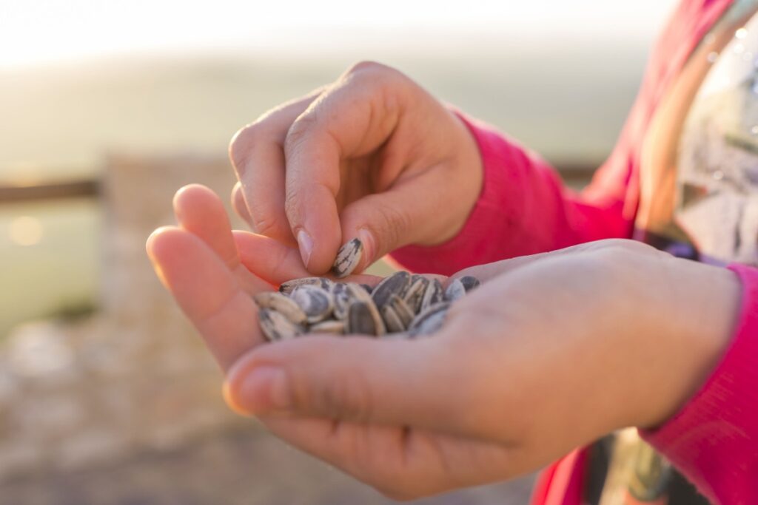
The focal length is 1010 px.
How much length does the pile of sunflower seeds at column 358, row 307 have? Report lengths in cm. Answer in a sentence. The estimate for the length of the pile of sunflower seeds at column 358, row 307 is 6.4 cm.
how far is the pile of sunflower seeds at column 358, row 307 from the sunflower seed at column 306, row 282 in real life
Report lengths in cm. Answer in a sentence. Going straight from the sunflower seed at column 306, row 282 to the pile of sunflower seeds at column 358, row 307 covers 2.7 cm.
